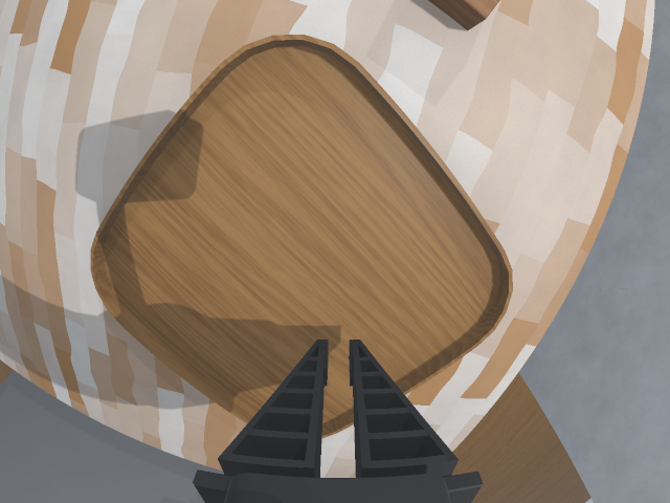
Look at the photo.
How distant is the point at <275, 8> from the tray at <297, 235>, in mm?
That's roughly 108mm.
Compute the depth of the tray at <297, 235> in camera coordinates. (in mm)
The depth is 152mm.
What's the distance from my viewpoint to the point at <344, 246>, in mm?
Its depth is about 154mm.
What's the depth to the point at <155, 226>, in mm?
Roughly 150mm from the viewpoint.
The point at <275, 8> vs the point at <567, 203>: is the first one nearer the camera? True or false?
true
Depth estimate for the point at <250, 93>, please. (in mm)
The depth is 128mm.
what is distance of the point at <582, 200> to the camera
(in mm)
Somewhere near 147mm.
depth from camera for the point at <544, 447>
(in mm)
Roughly 1672mm from the viewpoint.
